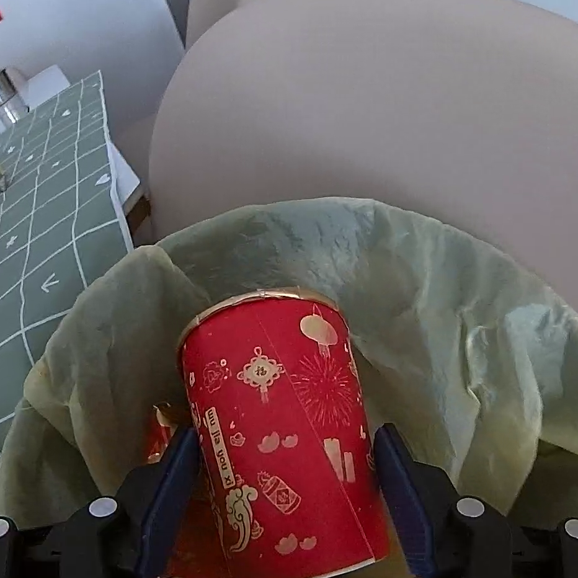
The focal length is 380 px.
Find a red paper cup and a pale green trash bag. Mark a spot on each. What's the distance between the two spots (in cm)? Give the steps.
Red paper cup: pixel (282, 436), depth ≈ 9.7 cm
Pale green trash bag: pixel (490, 349), depth ≈ 12.2 cm
Gap in the image plane ≈ 7.6 cm
Depth gap = 12.2 - 9.7 = 2.5 cm
Distance = √(gap in the image plane² + depth gap²) = √(7.6² + 2.5²) = 8.0 cm
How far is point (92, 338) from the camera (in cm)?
10.9
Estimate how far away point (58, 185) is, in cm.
28.3
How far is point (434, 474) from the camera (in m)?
0.087
